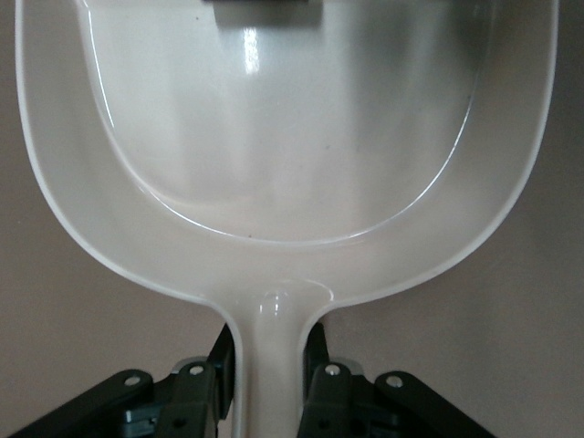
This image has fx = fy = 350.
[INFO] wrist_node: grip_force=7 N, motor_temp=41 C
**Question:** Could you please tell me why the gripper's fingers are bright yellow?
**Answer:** The gripper's fingers are actually black, not bright yellow.

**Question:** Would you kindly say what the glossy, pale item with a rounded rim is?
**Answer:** A shallow pan-like object with a handle.

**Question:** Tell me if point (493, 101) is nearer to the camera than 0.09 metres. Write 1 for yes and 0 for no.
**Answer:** 0

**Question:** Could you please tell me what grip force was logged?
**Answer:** The logged grip force was 7 N.

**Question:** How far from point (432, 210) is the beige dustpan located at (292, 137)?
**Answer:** Roughly 0.085 metres in a straight line.

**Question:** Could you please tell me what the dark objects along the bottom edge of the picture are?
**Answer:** They are the black fingers of a gripper.

